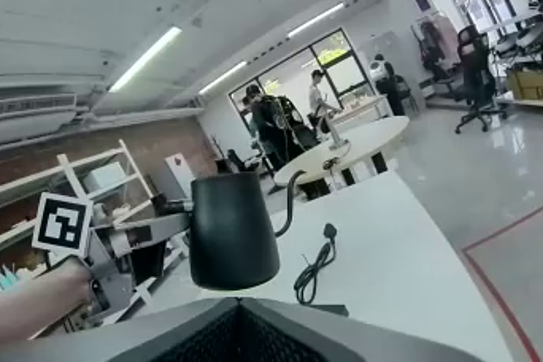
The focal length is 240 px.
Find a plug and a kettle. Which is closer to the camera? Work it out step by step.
Plug: pixel (331, 232), depth ≈ 54.7 cm
Kettle: pixel (231, 229), depth ≈ 30.2 cm
Comparison: 30.2 < 54.7
Closer to the camera: kettle
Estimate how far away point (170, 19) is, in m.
2.549
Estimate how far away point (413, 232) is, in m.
0.418
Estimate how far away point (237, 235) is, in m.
0.301
